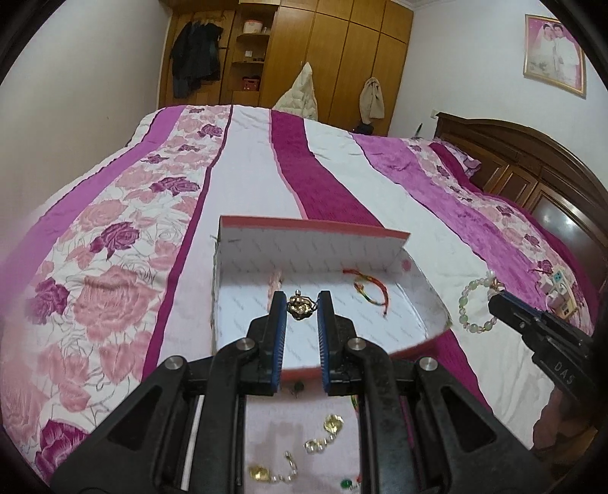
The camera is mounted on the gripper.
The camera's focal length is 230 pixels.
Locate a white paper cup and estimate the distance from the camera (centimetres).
No white paper cup in view.

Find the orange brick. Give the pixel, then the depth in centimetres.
Not visible.

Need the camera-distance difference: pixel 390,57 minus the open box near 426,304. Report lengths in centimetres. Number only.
165.0

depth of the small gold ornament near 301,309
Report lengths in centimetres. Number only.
12.2

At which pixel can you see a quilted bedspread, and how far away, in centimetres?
251,182, 56.1 cm

